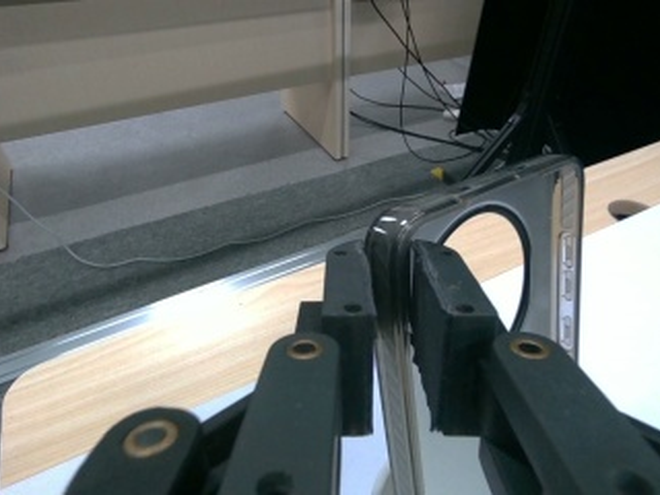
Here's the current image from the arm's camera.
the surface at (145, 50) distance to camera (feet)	4.3
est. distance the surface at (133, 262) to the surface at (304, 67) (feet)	2.8
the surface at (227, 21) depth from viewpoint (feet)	4.4
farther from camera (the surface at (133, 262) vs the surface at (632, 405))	surface at (133, 262)
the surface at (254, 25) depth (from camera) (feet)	4.5
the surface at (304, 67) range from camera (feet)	5.1
